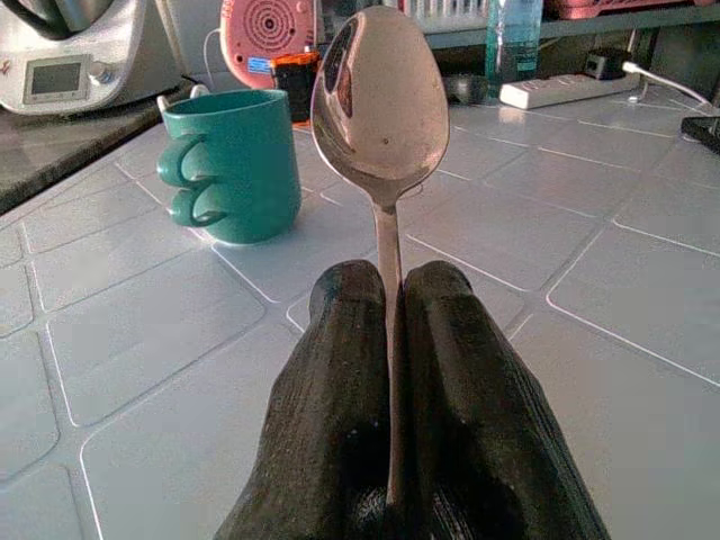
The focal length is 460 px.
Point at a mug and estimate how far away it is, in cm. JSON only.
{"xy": [232, 163], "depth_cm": 27.4}
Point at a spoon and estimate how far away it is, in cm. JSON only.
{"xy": [380, 113], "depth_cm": 12.6}
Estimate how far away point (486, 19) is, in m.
0.661
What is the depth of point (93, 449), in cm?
17.3
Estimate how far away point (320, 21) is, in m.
0.653
